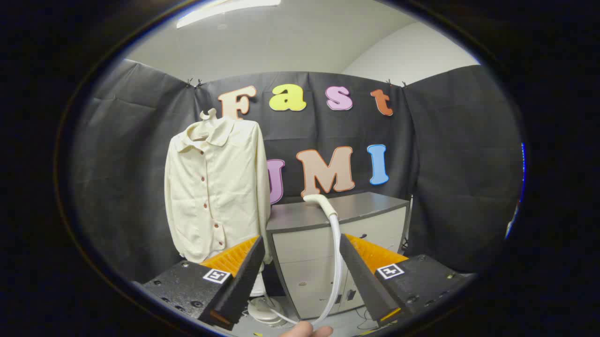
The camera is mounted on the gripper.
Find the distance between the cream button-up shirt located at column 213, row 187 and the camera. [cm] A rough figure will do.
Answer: About 41 cm.
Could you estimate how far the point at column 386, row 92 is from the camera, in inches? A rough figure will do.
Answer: 35 in, roughly.
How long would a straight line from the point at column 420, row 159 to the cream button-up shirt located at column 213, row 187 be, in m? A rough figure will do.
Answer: It comes to 1.33 m.
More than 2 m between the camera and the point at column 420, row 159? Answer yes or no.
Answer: no
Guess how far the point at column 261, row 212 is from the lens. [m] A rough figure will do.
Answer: Approximately 0.43 m.
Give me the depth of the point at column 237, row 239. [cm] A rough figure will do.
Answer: 39 cm, roughly.
